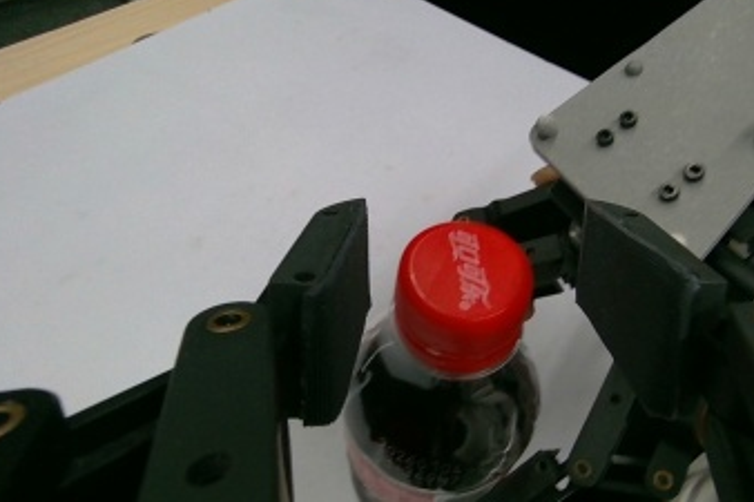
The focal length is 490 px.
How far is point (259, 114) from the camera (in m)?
0.412
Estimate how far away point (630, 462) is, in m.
0.147
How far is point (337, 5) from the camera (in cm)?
53.4
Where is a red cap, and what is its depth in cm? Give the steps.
Location: (462, 291)
Edge pixels: (464, 221), (464, 378)
Size in pixels = 378 - 221 = 157 px
Physical size ~ 3.7 cm
Depth = focal length * physical size / size in pixels = 490 * 3.7 / 157 = 11.5 cm
